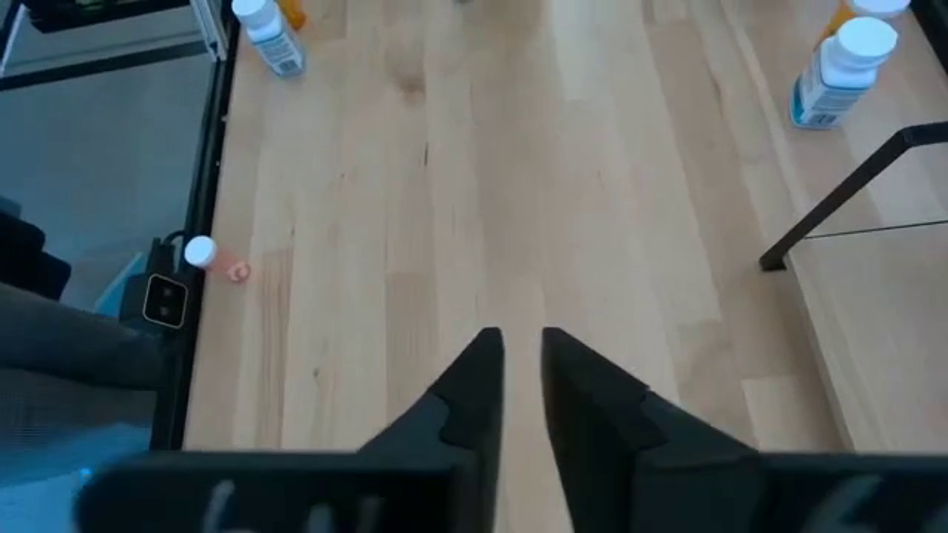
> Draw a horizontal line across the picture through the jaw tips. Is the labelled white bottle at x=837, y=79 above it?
yes
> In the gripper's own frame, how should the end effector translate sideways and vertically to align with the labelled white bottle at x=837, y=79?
right by 27.9 cm / up by 6.1 cm
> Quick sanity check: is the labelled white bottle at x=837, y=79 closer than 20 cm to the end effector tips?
no
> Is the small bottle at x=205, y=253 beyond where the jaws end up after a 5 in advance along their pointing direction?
yes
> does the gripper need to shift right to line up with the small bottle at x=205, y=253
no
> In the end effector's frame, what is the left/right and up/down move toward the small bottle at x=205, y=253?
left by 24.3 cm / down by 8.1 cm
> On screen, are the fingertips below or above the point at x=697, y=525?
above
